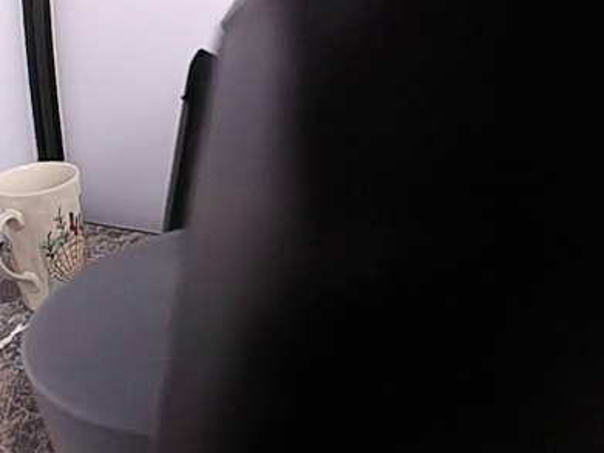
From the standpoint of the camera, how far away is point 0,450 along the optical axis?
0.333 metres

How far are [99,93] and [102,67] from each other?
39mm

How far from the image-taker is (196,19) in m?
0.618

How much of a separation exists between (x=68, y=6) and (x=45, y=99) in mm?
140

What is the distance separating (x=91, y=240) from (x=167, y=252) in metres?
0.628

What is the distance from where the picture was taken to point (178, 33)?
0.630 meters

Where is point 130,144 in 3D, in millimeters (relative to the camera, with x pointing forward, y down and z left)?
(707, -115, 238)

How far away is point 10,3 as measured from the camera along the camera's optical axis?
0.601m

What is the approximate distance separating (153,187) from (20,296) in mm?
259

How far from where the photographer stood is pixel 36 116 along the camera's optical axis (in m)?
0.697

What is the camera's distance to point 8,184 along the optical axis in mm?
471

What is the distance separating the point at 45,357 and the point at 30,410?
1.331ft

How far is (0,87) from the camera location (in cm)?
61.6

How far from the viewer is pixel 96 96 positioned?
2.275 ft

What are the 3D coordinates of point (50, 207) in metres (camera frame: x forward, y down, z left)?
(0.449, -0.018, 0.231)

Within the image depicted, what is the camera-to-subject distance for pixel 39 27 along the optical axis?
0.646m

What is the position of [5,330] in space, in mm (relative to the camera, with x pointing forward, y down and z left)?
(465, 104, 294)
